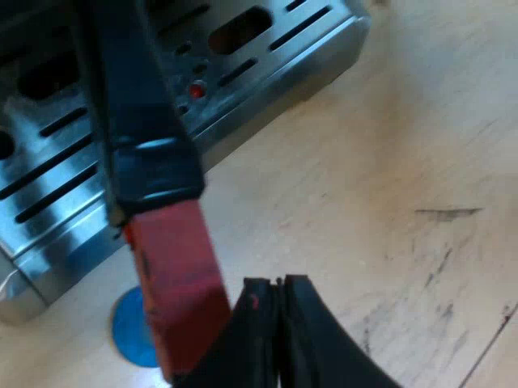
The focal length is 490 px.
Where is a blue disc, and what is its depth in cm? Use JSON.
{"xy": [130, 327], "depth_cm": 29.4}
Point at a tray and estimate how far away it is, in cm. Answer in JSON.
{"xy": [49, 162], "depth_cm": 27.0}
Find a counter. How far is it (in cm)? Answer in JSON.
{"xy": [388, 145], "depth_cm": 41.8}
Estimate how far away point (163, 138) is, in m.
0.15
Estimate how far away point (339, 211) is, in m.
0.38
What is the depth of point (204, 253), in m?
0.15
